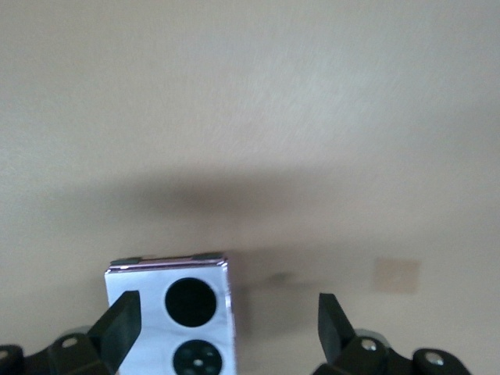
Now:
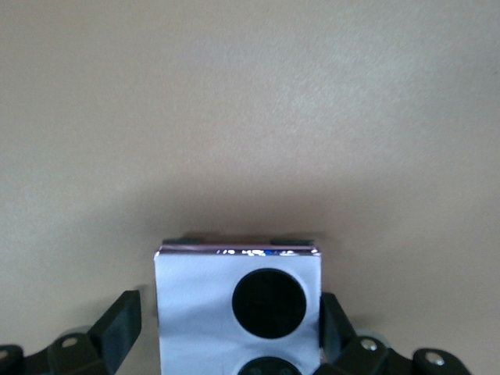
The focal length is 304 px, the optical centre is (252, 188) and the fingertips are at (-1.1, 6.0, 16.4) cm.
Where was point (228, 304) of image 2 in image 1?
[162, 305]
